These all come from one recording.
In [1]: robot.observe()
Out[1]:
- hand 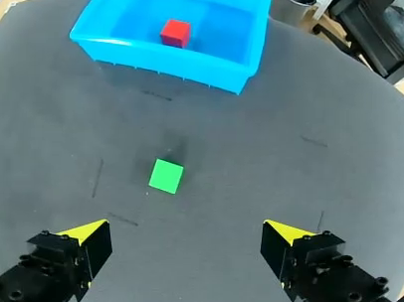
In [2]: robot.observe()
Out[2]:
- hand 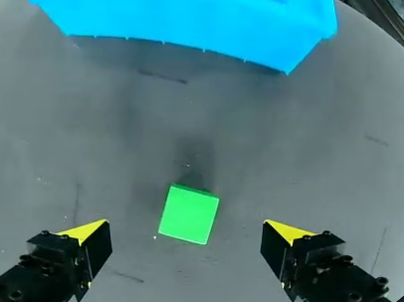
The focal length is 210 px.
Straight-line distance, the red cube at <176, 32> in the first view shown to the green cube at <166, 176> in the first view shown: 18 centimeters.
